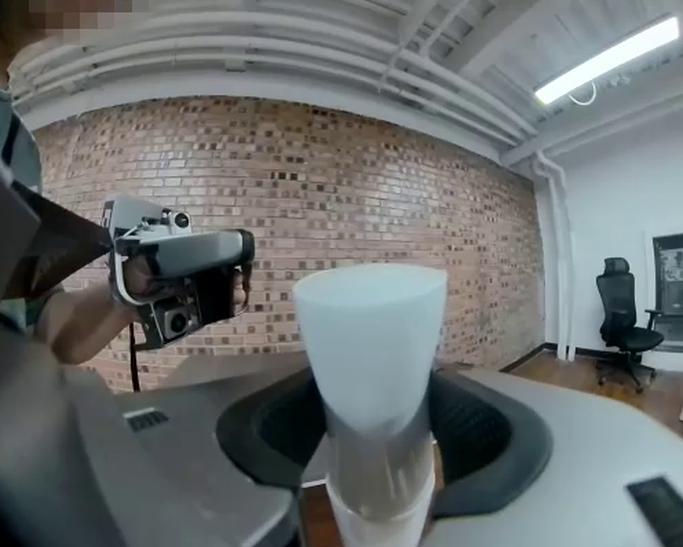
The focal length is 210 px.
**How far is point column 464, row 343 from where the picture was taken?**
roughly 1.55 m

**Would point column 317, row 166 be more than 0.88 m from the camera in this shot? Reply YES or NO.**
YES

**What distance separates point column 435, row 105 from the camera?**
roughly 1.25 m

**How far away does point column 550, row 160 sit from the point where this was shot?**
roughly 1.31 m

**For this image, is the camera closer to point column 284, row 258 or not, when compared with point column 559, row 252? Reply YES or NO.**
YES

